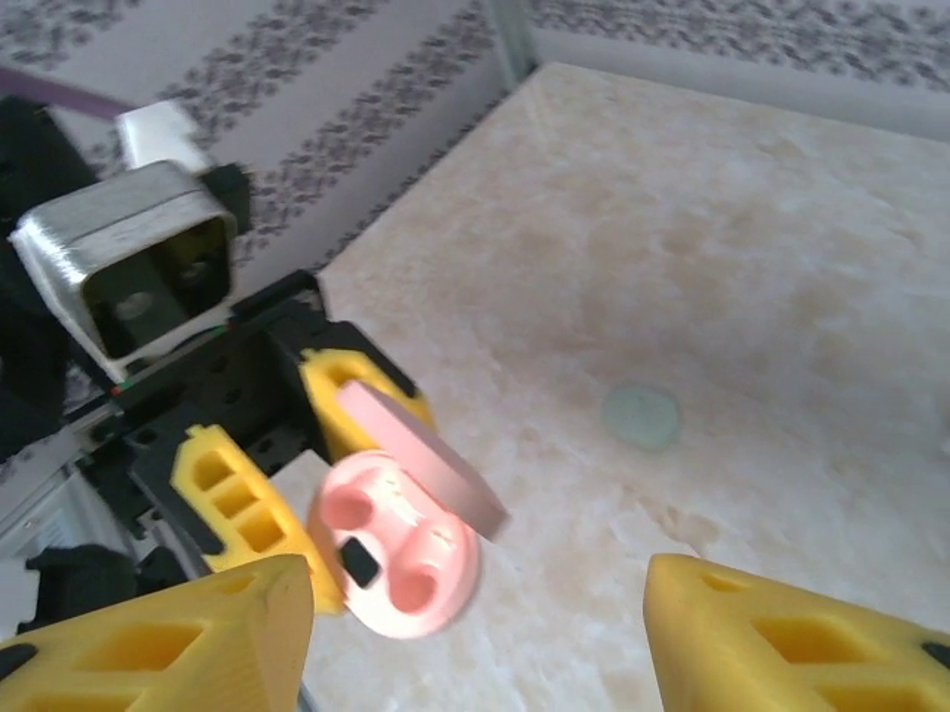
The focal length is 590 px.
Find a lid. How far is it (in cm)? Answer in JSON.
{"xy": [437, 467], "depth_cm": 13.7}
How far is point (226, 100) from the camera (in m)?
0.623
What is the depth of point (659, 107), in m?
0.672
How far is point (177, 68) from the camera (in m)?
0.580
